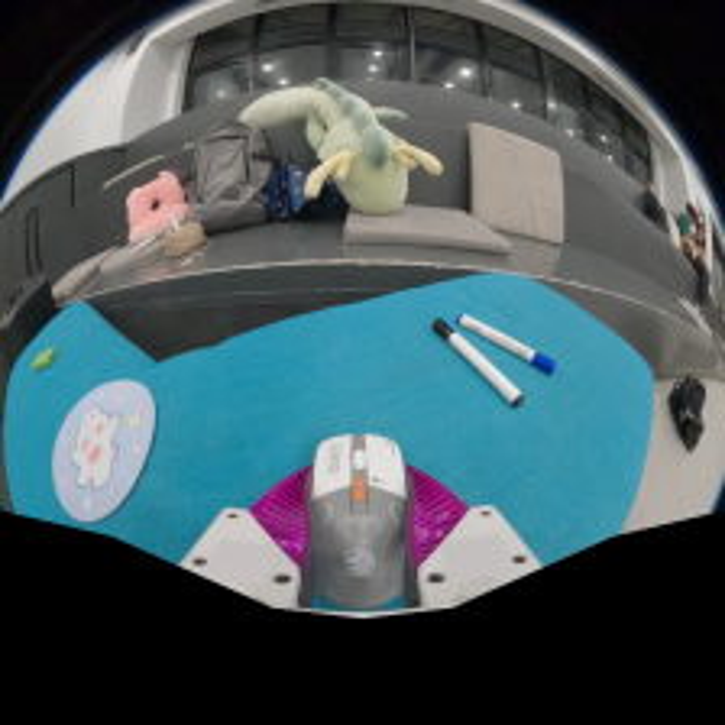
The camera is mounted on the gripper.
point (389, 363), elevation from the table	0.00 meters
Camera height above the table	0.20 meters
